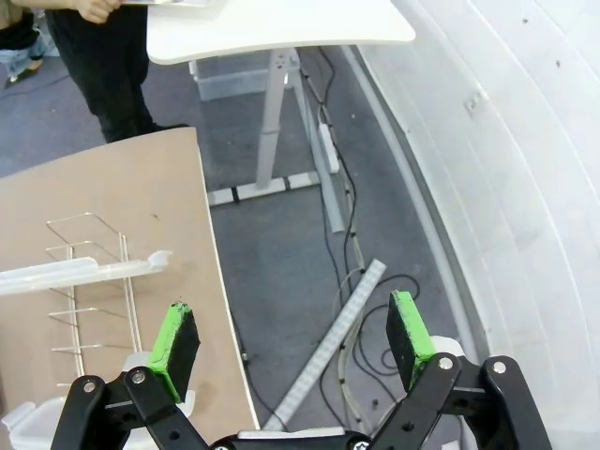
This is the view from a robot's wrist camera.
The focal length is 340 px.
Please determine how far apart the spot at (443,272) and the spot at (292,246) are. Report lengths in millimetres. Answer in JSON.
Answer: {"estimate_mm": 672}
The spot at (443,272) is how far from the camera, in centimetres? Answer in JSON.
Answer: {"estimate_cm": 140.5}
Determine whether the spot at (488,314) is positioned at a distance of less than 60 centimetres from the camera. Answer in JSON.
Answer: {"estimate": false}
